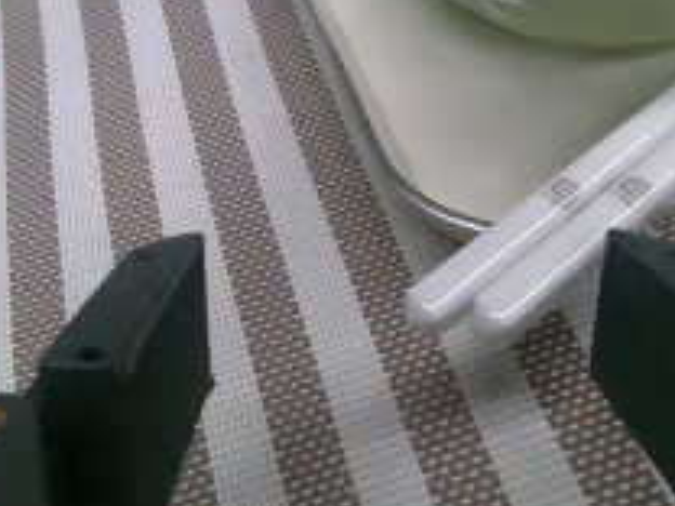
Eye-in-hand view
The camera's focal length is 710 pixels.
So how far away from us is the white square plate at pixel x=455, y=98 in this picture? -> 156mm
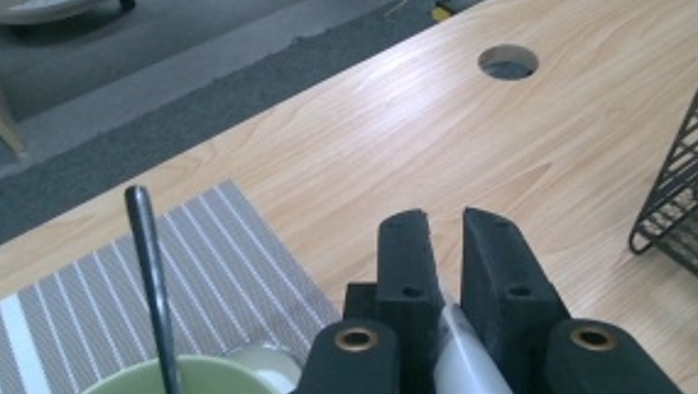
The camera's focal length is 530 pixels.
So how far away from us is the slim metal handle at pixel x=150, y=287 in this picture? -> 222mm
